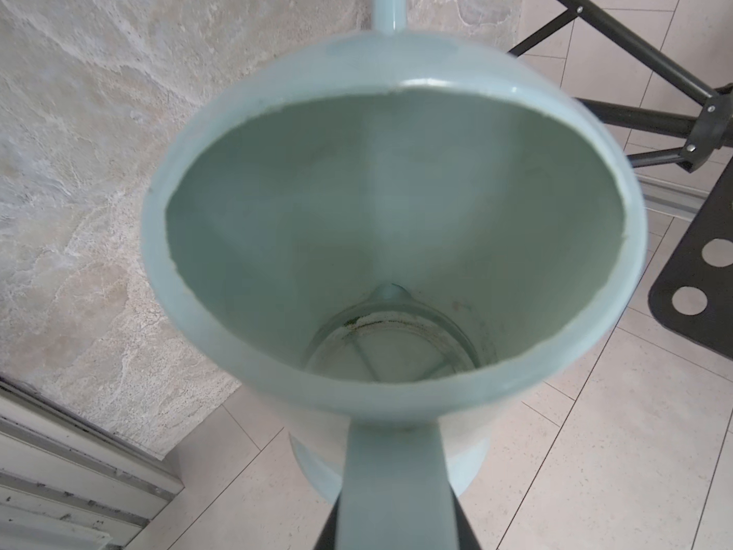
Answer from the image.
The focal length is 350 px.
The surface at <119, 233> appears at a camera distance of 270 mm.
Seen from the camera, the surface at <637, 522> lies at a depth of 297 mm.
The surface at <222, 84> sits 281 mm from the camera.
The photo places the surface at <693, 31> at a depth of 427 mm.
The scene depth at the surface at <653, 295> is 284 mm.
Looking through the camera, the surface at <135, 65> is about 241 mm away.
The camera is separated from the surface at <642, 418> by 353 mm.
